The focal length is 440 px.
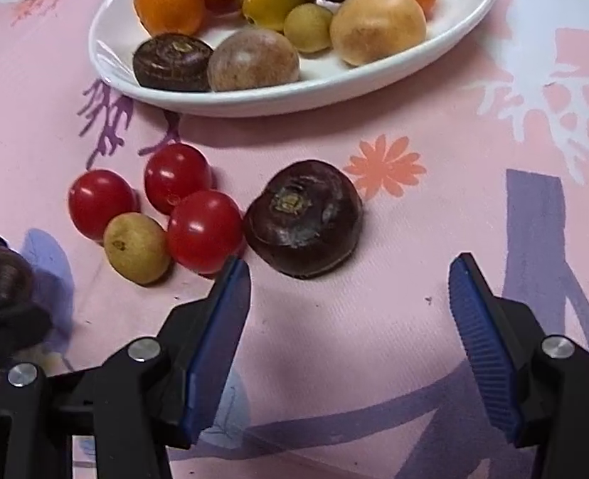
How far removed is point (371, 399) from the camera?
129 millimetres

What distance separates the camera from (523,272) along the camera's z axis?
0.136 metres

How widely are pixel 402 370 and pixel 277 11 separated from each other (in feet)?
0.588

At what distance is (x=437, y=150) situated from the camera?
0.556ft

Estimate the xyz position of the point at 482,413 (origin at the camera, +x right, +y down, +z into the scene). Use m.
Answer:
(0.054, 0.055, 0.118)

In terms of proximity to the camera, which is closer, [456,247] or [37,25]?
[456,247]

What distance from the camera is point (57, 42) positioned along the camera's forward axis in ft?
0.969

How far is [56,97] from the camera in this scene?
254 millimetres

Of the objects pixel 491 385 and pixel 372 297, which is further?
pixel 372 297

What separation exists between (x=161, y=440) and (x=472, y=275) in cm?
8.1

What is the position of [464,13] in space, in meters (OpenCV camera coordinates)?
(0.086, -0.114, 0.190)

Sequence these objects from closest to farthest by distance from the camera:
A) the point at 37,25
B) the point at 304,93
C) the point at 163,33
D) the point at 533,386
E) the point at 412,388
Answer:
1. the point at 533,386
2. the point at 412,388
3. the point at 304,93
4. the point at 163,33
5. the point at 37,25

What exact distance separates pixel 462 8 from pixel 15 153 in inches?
11.03

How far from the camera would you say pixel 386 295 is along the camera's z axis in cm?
14.5

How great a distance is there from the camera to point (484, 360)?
9.1cm

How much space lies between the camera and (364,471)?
118mm

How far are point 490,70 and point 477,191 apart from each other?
74 mm

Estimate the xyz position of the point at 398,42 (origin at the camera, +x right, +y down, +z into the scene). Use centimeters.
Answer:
(4.3, -8.2, 16.7)

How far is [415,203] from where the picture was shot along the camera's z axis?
160mm

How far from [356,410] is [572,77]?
0.177 m

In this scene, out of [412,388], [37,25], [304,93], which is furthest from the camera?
[37,25]

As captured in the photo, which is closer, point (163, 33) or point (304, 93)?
point (304, 93)
